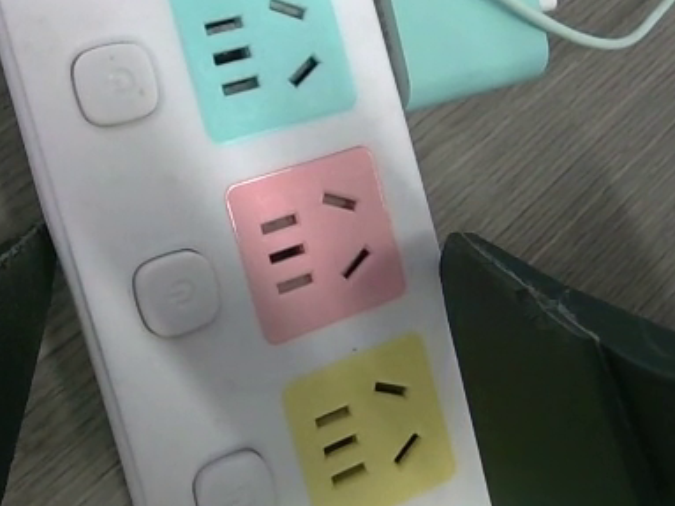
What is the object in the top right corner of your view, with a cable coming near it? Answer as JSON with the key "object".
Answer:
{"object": "teal plug-in charger"}
Is the tool tip closer to the strip located at (235, 89) or the teal plug located at (462, 7)?
Answer:
the strip
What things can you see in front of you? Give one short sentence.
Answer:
I can see a white power strip with coloured sockets and buttons, a teal charger, a pale cable, my dark gripper fingers and a wood-grained surface.
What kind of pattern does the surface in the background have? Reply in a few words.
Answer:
Grey wood grain
